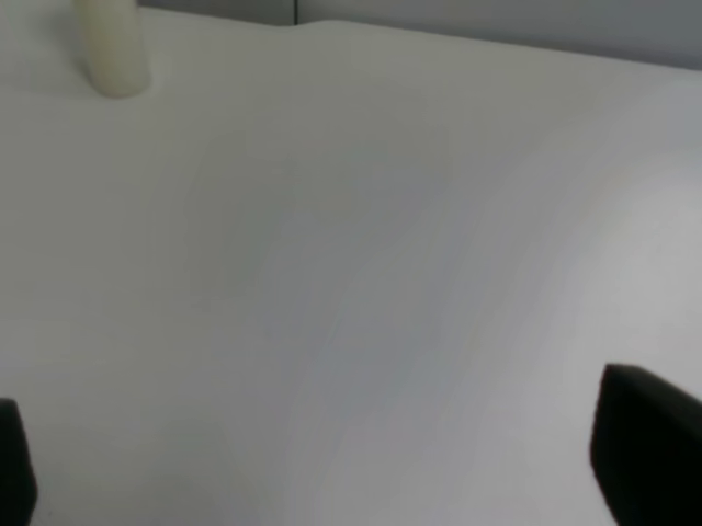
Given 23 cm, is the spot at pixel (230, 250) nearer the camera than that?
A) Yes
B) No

B) No

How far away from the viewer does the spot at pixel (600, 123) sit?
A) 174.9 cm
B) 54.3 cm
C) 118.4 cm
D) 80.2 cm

B) 54.3 cm

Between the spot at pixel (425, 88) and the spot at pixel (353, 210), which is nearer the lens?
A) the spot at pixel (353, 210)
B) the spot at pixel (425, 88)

A) the spot at pixel (353, 210)

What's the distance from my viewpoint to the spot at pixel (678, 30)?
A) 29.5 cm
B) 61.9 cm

B) 61.9 cm

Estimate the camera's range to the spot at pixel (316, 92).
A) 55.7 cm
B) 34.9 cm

A) 55.7 cm

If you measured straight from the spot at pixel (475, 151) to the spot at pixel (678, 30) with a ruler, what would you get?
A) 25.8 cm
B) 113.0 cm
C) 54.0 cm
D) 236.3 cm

A) 25.8 cm

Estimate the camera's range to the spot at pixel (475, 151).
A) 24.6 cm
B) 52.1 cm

B) 52.1 cm

